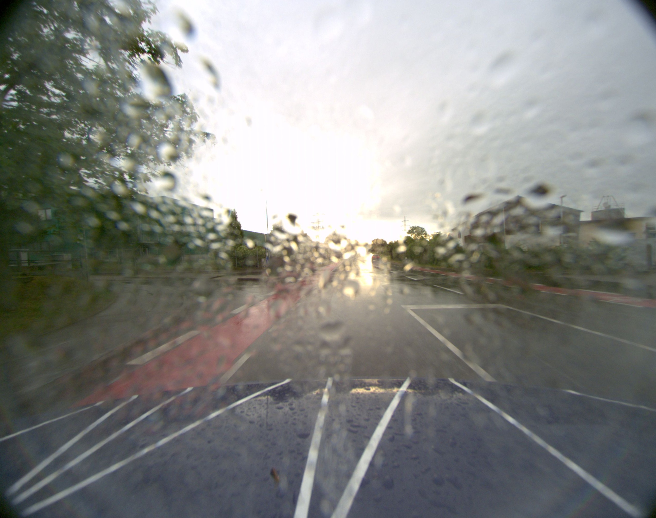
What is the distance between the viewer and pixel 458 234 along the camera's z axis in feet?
137

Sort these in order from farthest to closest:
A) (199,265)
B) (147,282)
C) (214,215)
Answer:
(214,215) → (199,265) → (147,282)

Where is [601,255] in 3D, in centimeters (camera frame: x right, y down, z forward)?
(2110, -30, 1782)

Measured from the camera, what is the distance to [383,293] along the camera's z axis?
10015 mm

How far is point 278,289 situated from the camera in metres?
12.3

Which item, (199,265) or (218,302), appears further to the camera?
(199,265)

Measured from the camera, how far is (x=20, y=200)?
6642 mm

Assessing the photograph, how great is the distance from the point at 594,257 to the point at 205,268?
34.7m

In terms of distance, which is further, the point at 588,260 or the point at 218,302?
the point at 588,260

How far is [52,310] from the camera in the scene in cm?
665

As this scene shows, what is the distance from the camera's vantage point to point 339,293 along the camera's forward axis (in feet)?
34.7

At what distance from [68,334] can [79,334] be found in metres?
0.26

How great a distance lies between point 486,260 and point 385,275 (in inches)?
452

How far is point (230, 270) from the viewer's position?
26.0 meters

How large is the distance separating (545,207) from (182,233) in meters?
41.9

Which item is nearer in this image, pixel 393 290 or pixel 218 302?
pixel 218 302

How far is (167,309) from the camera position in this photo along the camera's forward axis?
288 inches

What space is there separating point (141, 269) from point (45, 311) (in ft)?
66.0

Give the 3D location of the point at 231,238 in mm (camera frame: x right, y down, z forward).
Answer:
(-12037, -2595, 29554)

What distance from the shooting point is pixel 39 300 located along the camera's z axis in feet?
24.0

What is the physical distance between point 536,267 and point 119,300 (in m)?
27.6

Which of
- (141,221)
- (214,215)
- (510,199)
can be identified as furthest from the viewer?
(214,215)

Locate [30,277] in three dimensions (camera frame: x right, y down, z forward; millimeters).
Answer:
(-10597, 676, 8502)
